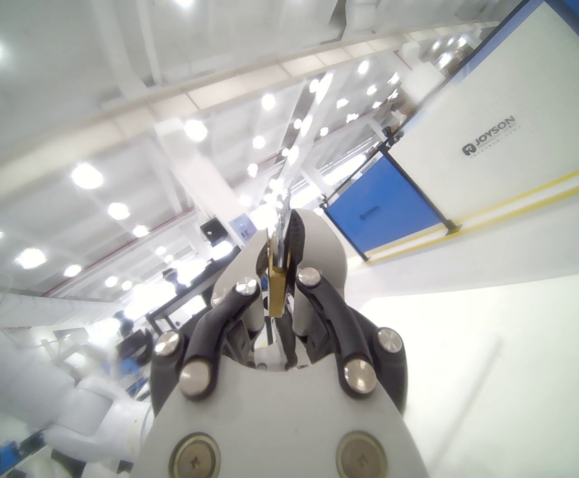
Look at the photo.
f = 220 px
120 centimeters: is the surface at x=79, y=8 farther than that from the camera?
Yes
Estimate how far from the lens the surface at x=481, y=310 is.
34.2 centimeters
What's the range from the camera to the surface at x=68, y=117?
243.1 centimeters
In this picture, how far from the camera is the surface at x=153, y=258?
559.1 centimeters
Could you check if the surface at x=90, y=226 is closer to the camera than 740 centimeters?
Yes
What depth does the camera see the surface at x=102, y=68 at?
227.5 centimeters
